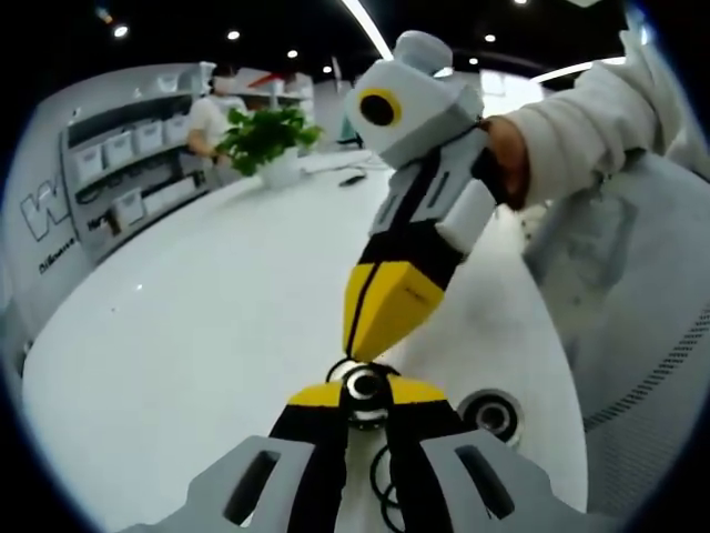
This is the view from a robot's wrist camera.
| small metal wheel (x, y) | (364, 384) |
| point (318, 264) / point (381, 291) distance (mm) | 184 |
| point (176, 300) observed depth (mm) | 236 |
